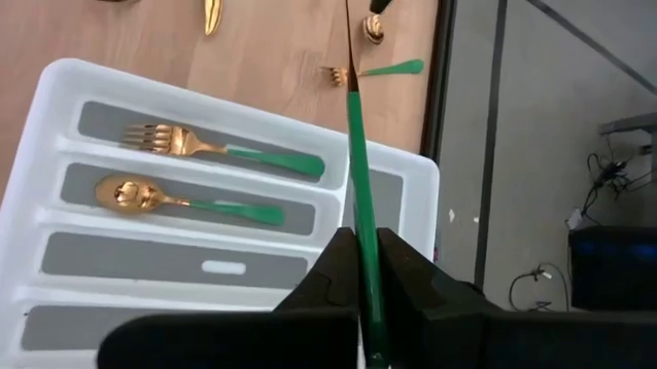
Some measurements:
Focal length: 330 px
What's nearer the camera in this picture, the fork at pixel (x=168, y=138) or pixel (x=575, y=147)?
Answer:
the fork at pixel (x=168, y=138)
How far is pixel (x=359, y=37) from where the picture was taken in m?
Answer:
roughly 0.43 meters
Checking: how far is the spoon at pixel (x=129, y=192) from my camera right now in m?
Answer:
roughly 0.29 meters
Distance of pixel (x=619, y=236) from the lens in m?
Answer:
roughly 1.83 meters
